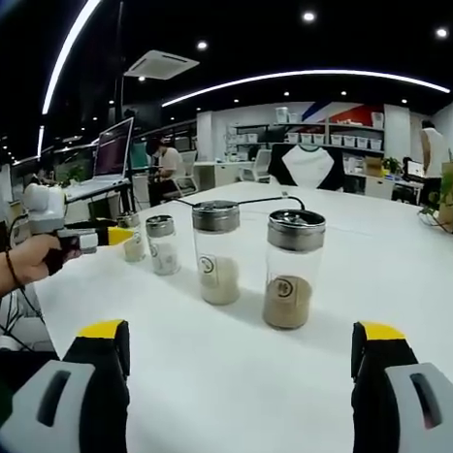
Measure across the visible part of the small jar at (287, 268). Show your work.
True span ≈ 4.7 cm
Edges: (267, 267), (317, 270)
Apparent span = √((317 - 267)² + (270 - 267)²) = 50 px
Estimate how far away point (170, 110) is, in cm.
548.6
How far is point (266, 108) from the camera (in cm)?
504.0
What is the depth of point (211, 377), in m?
0.149
